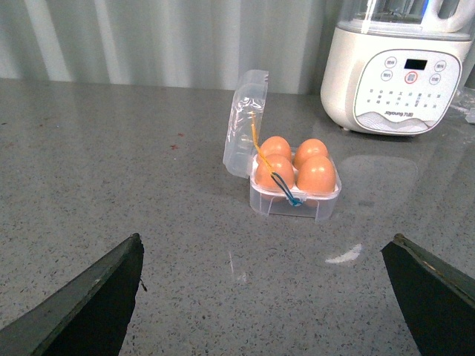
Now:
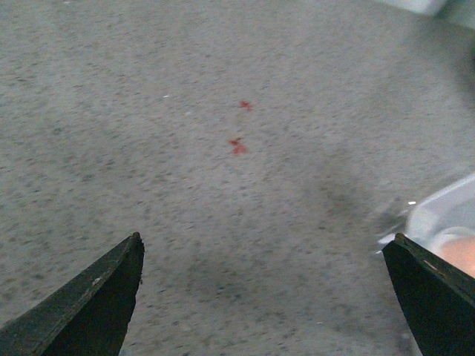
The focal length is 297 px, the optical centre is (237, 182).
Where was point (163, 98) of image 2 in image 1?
[138, 136]
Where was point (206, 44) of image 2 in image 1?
[163, 117]
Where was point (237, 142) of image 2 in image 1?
[174, 146]
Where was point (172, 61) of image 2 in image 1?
[144, 124]
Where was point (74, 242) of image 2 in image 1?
[95, 177]
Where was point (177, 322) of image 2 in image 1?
[138, 194]
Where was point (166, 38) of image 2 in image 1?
[142, 117]
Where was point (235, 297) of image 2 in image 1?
[165, 186]
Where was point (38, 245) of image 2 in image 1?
[80, 179]
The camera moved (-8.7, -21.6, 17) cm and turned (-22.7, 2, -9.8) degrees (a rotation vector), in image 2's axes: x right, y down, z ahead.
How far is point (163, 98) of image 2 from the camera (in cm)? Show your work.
In image 1: (138, 136)
Lens distortion: small
Corrected for the turn = (138, 136) rotated by (22.7, -2, 9.8) degrees = (130, -23)
Parallax in y = -23 − 98 = -121 px
Pixels from centre = -23 − 182 = -205 px
Depth = (focal length × move down − pixels from centre × move ahead) ÷ parallax = (297 × (-21.6) − (-205) × 17) ÷ (-121) = (-6415.2 − (-3485)) ÷ (-121) = -2930.2 ÷ (-121) = 24.2 cm
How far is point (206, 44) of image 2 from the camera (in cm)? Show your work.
In image 1: (163, 117)
Lens distortion: small
Corrected for the turn = (163, 117) rotated by (22.7, -2, 9.8) degrees = (162, -44)
Parallax in y = -44 − 44 = -88 px
Pixels from centre = -44 − 182 = -226 px
Depth = (focal length × move down − pixels from centre × move ahead) ÷ parallax = (297 × (-21.6) − (-226) × 17) ÷ (-88) = (-6415.2 − (-3842)) ÷ (-88) = -2573.2 ÷ (-88) = 29.2 cm
